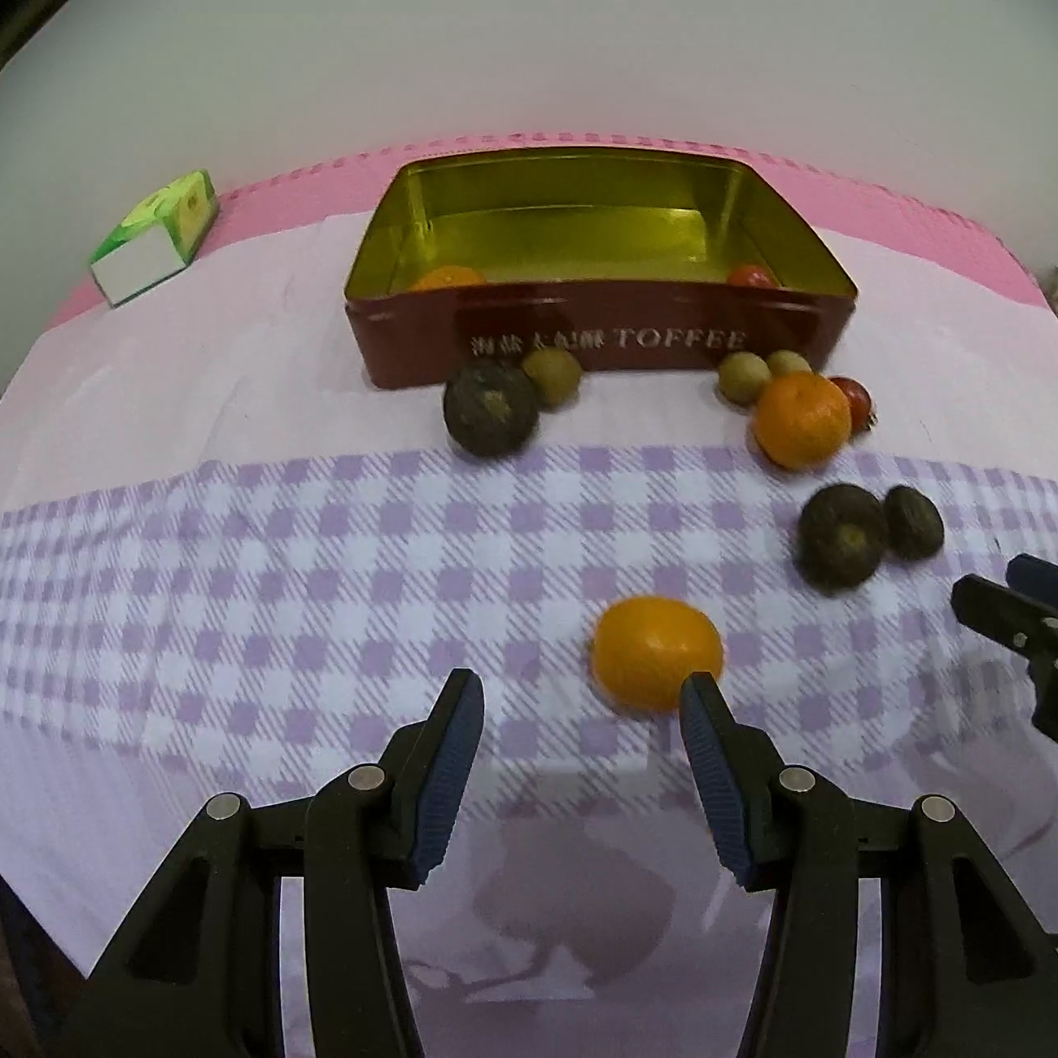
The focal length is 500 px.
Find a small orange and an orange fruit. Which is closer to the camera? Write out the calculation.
Small orange: pixel (443, 277), depth ≈ 20.0 cm
Orange fruit: pixel (650, 640), depth ≈ 13.8 cm
Depths: 13.8 < 20.0
Answer: orange fruit
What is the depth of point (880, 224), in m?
0.335
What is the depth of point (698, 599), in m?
0.174
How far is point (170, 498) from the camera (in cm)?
17.8
